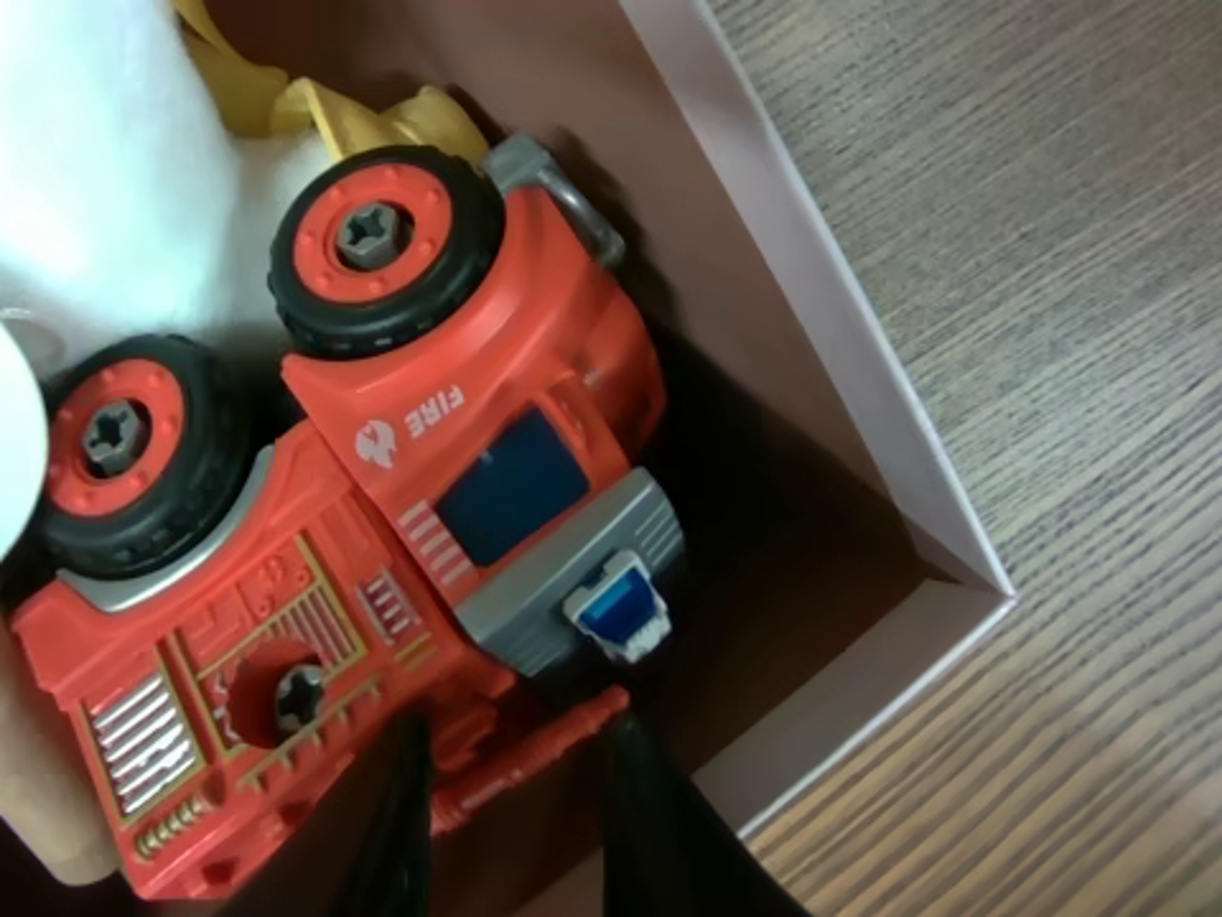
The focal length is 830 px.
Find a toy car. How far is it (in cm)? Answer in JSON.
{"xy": [352, 576], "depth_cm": 9.9}
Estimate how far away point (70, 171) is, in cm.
9.4
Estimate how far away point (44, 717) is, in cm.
10.8
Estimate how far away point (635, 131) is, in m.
0.100
